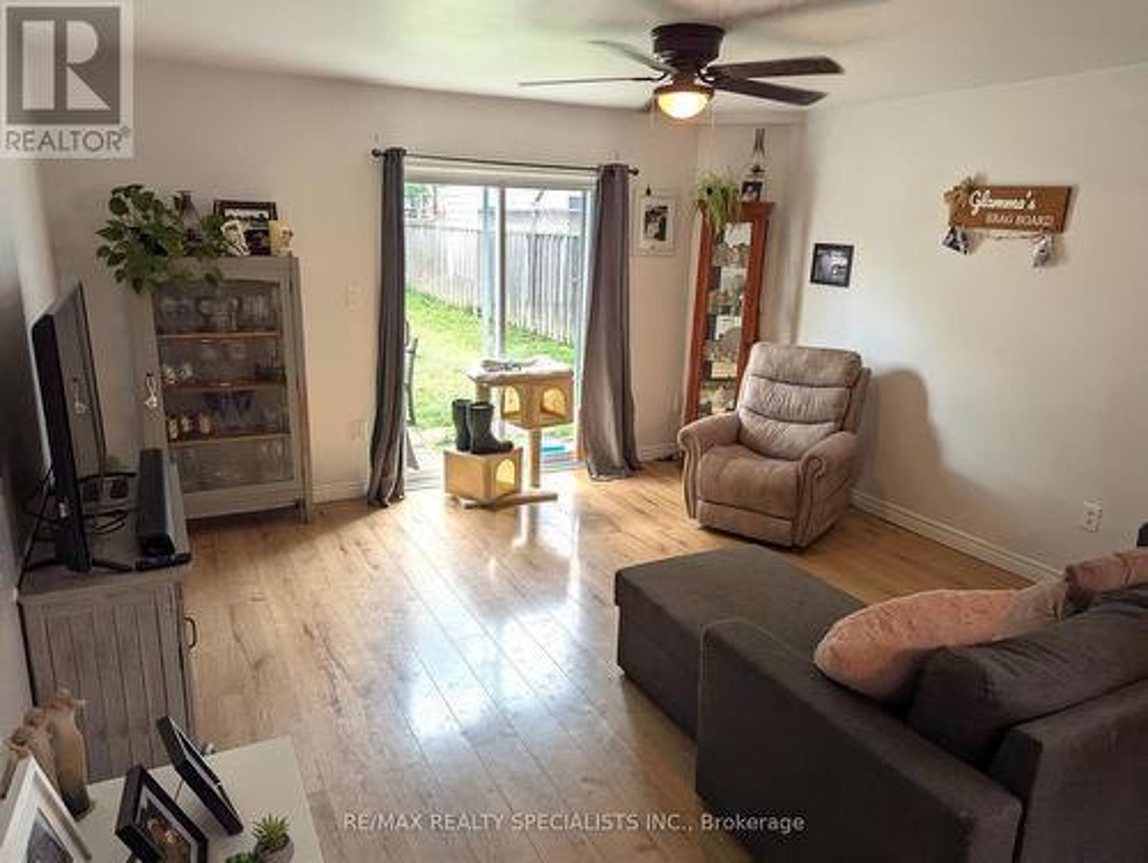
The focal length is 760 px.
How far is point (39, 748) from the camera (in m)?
1.22
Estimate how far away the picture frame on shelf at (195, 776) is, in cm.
127.8
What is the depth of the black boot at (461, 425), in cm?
451.2
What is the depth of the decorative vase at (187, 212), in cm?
374.6
